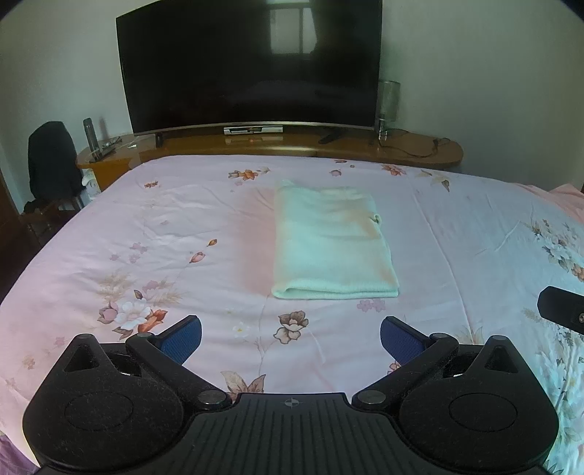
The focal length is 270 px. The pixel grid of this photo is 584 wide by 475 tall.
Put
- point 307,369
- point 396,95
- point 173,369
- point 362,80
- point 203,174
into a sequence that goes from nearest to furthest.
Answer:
point 173,369 < point 307,369 < point 203,174 < point 362,80 < point 396,95

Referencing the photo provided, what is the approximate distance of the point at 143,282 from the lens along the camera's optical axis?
1.257 ft

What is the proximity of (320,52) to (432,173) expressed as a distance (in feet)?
2.159

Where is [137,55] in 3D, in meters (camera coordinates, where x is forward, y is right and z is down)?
(0.877, -0.729, -0.933)

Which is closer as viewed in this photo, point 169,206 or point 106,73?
point 169,206

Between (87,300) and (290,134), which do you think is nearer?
(87,300)

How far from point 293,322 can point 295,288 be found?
4.9 centimetres

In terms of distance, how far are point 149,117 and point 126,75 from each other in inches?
10.84

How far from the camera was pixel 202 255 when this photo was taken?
17.08 inches

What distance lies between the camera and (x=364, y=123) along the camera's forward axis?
1043 mm

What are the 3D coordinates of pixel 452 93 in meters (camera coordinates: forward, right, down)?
(1.049, 0.833, -0.824)

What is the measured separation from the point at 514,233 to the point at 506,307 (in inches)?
10.96

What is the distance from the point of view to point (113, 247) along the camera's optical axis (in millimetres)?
441

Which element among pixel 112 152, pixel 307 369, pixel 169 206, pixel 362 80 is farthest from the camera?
pixel 112 152

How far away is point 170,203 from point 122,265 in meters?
0.198

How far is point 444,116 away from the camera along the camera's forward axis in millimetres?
1140

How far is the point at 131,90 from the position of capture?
39.53 inches

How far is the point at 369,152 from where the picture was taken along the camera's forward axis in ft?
3.259

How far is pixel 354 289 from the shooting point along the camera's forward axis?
36.7 centimetres

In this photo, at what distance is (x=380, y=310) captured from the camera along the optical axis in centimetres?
34.8

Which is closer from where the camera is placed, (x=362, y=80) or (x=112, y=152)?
(x=362, y=80)

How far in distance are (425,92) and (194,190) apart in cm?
123.1

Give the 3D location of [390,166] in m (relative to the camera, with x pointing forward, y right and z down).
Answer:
(0.714, 0.282, -0.247)
